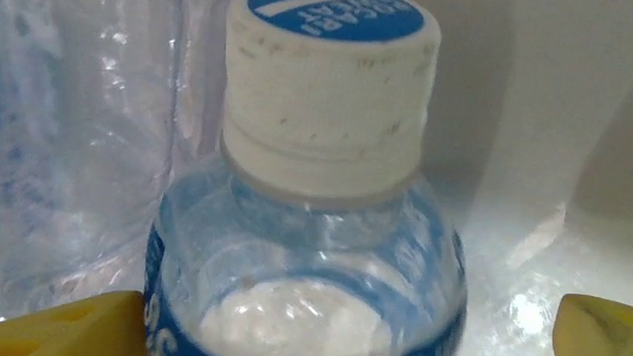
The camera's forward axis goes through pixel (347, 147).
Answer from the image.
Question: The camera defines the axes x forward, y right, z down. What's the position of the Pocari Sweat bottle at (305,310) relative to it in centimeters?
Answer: (7.2, -0.6, 2.5)

